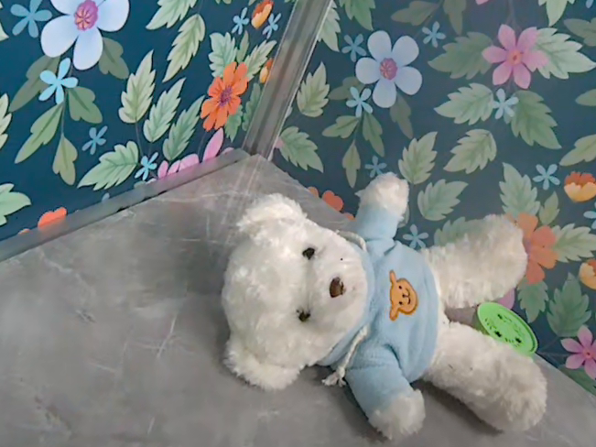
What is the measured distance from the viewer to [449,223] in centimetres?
79.5

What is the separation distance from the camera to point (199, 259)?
0.613 meters

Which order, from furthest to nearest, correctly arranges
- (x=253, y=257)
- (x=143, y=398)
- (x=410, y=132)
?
1. (x=410, y=132)
2. (x=253, y=257)
3. (x=143, y=398)

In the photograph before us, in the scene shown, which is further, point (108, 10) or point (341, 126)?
point (341, 126)

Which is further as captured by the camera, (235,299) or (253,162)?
(253,162)

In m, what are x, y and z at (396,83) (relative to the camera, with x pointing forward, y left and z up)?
(0.770, -0.127, 0.168)

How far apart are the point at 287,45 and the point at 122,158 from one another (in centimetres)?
27.4

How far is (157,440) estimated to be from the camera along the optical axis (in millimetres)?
443

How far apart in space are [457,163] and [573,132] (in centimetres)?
14.2

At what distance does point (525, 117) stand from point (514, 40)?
0.085m

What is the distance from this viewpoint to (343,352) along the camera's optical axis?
20.27 inches

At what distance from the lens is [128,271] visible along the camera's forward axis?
1.837 feet

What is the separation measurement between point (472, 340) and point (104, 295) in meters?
0.331

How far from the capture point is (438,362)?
56.1cm

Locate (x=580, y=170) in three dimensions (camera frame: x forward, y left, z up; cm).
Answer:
(69.6, -33.0, 5.8)

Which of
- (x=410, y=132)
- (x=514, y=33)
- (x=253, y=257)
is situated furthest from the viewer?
(x=410, y=132)

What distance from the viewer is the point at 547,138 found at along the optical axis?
0.702 meters

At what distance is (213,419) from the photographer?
473mm

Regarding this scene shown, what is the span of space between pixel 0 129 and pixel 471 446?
1.542ft

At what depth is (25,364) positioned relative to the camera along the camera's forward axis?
449 millimetres

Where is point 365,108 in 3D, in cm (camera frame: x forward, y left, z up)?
(80.2, -9.1, 14.3)

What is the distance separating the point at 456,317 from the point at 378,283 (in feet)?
0.482

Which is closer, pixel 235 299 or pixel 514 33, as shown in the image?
pixel 235 299
